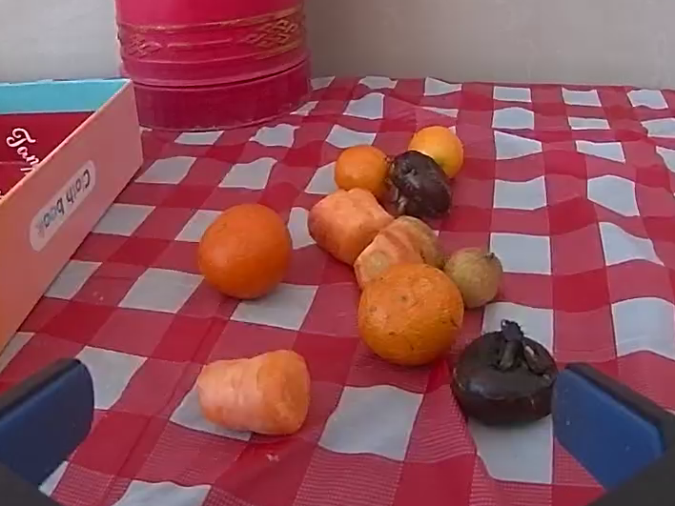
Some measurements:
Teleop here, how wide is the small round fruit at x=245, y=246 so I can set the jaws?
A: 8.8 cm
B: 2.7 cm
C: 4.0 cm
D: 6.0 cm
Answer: C
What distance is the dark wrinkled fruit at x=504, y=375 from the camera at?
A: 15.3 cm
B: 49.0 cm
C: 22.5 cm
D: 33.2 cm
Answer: C
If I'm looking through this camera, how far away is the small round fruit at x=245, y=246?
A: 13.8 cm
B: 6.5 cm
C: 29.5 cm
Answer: C
